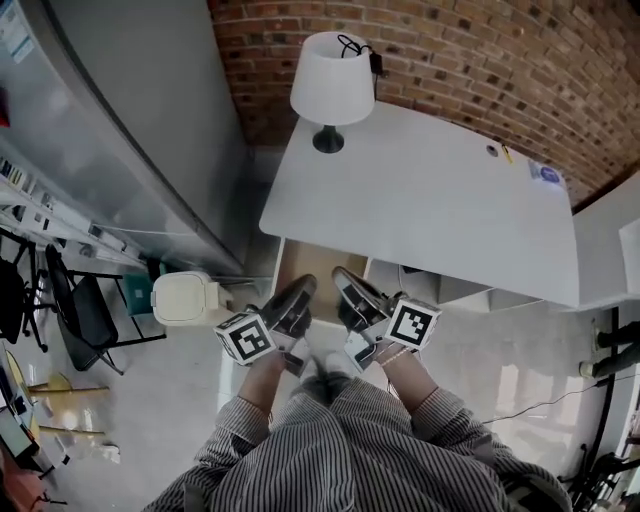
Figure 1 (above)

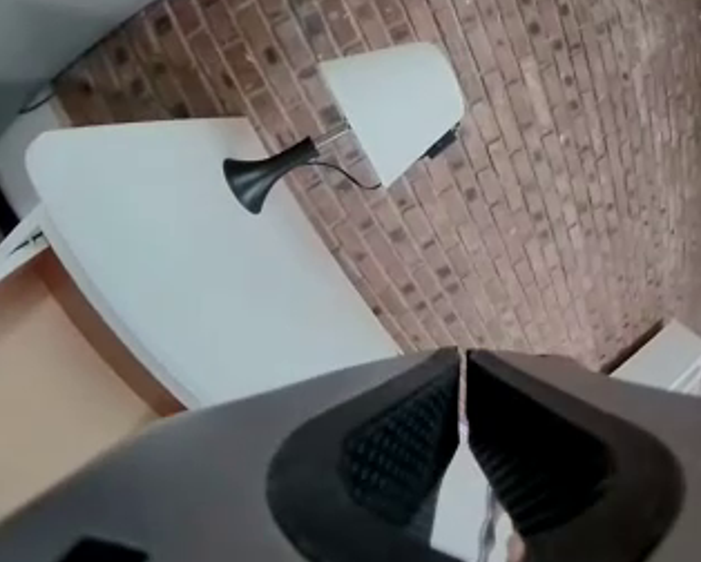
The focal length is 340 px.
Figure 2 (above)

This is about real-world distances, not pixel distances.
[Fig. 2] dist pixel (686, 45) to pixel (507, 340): 138 centimetres
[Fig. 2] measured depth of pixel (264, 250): 54 centimetres
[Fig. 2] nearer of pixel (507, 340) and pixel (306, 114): pixel (306, 114)
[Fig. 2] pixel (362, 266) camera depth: 97 centimetres
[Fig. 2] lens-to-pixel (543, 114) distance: 77 centimetres
